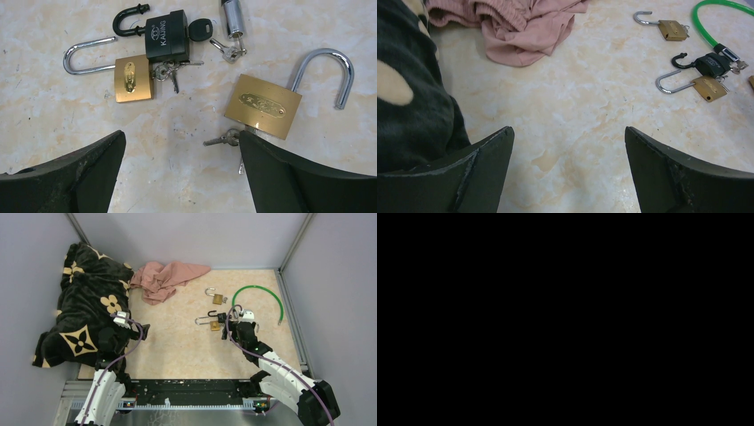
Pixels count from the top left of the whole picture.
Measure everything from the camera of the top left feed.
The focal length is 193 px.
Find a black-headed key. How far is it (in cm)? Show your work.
Position in the image: (200, 30)
Endpoints: (199, 18), (201, 41)
Span in the image = sqrt((201 - 199)**2 + (41 - 18)**2) = 23 px
Physical span ~ 2.7 cm
Depth = focal length * physical span / span in the image = 193 * 2.7 / 23 = 22.7 cm
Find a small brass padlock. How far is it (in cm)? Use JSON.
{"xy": [132, 79], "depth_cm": 22.7}
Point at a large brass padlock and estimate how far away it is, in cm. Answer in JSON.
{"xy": [262, 106], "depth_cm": 19.9}
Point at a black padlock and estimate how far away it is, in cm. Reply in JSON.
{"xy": [167, 35], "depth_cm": 21.6}
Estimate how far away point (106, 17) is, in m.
0.265
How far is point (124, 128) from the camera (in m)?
0.239
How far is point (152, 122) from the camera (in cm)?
23.4
